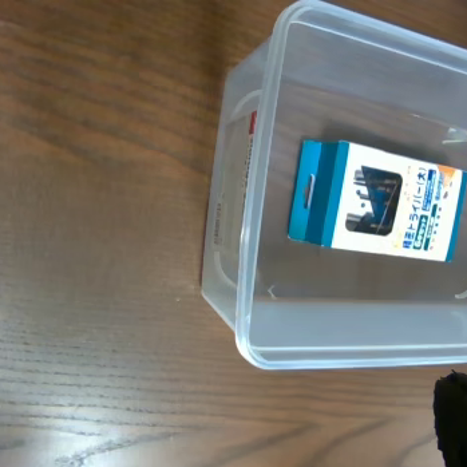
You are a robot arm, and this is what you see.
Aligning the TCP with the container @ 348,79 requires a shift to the right.
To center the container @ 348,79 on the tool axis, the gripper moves 8.2 centimeters right and 4.1 centimeters up.
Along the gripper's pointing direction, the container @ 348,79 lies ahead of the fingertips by 24.6 centimeters.
